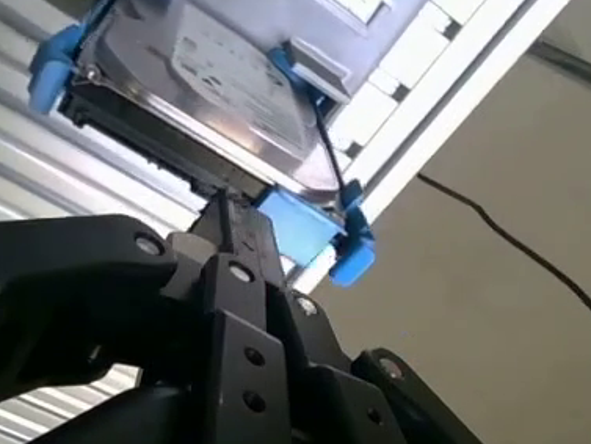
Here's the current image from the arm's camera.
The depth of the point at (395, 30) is thirty-two centimetres.
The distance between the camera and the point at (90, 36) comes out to nineteen centimetres.
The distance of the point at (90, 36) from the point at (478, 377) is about one hundred fifty-six centimetres.
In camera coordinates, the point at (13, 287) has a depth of eight centimetres.
